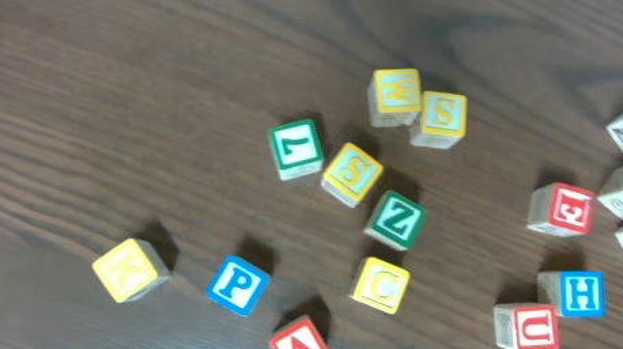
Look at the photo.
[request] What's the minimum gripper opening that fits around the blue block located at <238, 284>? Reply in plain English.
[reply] Looks like 3.1 centimetres.
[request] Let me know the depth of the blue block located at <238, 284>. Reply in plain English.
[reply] Depth: 28.1 centimetres.
